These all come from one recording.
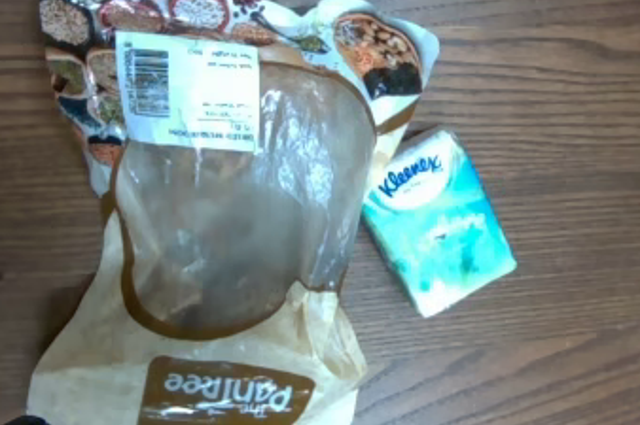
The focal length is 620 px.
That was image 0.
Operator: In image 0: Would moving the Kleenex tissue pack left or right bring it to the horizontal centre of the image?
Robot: left
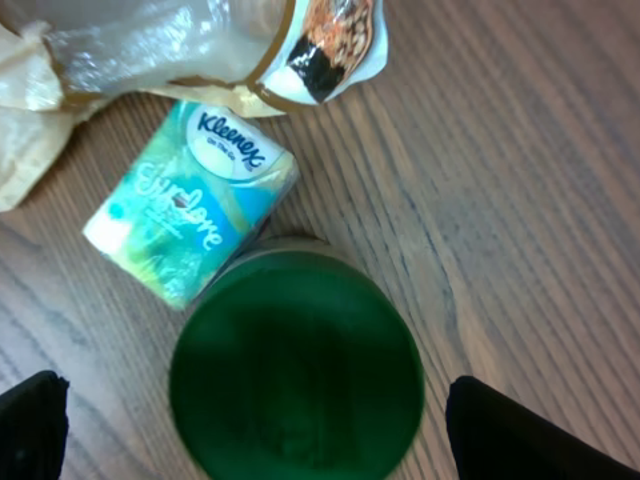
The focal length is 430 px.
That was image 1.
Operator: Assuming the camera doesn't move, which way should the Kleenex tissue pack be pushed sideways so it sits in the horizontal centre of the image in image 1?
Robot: right
